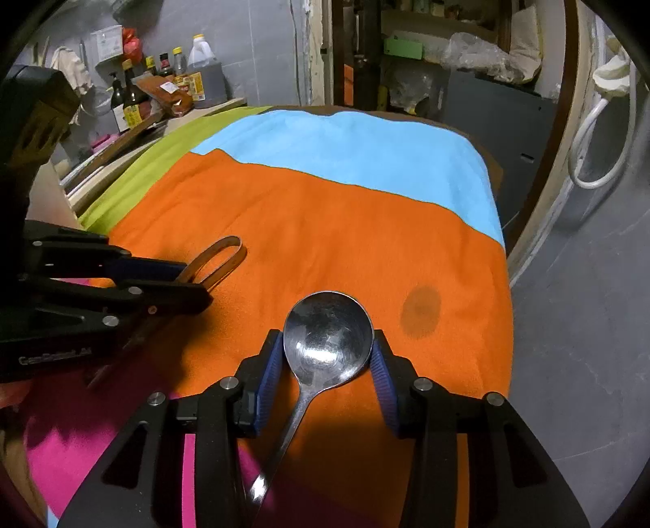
Quick one: depth of the dark stain seen at <421, 310> (cm)? Answer: About 12.7 cm.
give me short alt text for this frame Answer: Gripper and spoon over multicolored cloth
What distance is the point at <364, 357> from the camera at (cm)? Answer: About 10.8 cm.
Estimate how far the jug seen at <202, 76> lies from the steel spoon seen at <326, 345> in the physical scene. Measure in cm. Answer: About 75.8 cm.
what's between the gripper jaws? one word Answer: Spoon
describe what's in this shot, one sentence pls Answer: A black gripper has a metal spoon between its jaws above a colorful cloth-covered surface, with bottles and a cluttered shelf in the background.
